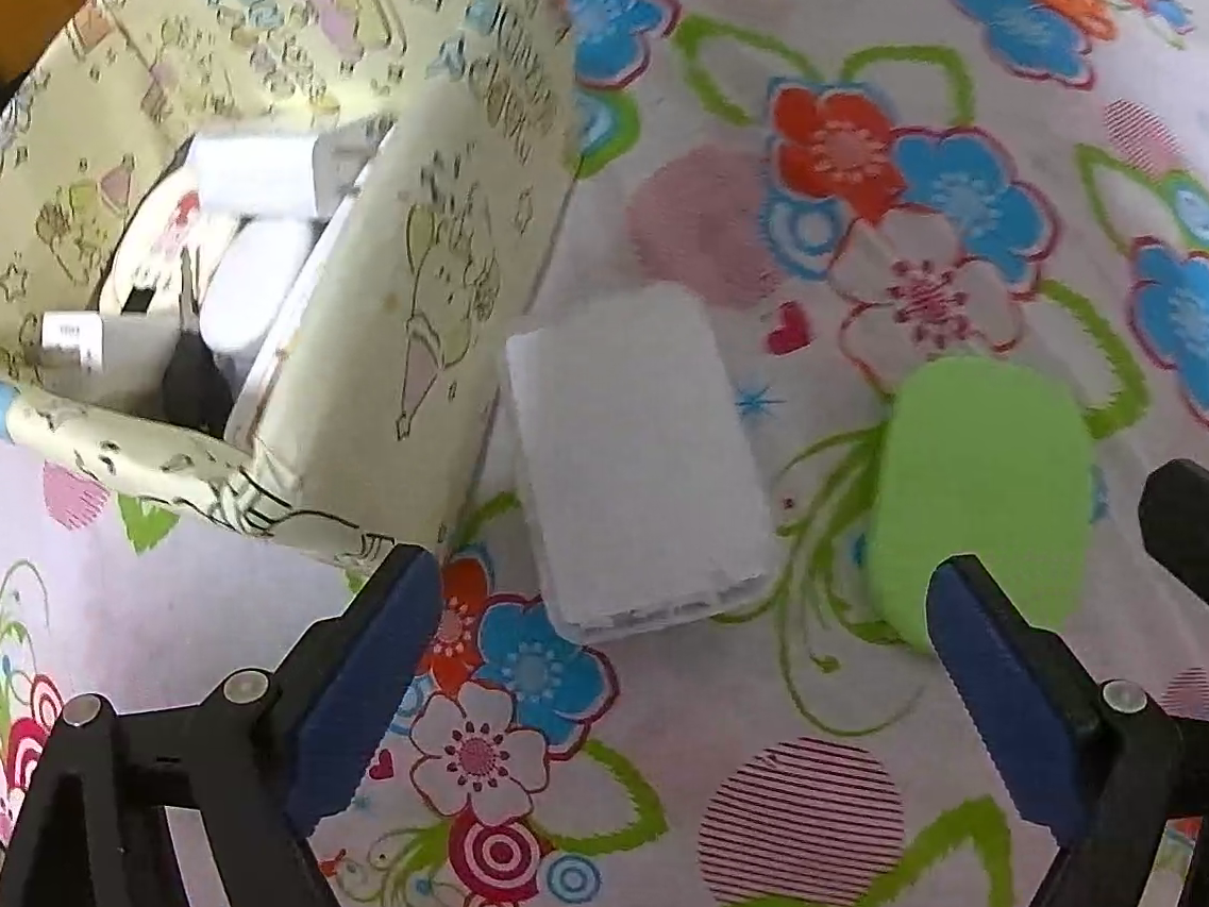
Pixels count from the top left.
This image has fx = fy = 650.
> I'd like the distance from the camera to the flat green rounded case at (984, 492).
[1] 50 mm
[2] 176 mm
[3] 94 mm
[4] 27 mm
[2]
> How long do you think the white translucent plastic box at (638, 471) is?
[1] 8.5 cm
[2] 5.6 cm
[1]
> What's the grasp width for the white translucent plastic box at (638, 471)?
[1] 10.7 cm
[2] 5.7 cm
[2]
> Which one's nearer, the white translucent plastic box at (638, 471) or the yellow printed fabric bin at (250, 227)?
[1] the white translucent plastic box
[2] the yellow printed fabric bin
[1]
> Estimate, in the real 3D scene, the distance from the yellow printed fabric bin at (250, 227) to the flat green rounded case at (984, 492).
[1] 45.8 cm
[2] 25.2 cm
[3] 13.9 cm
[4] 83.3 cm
[2]
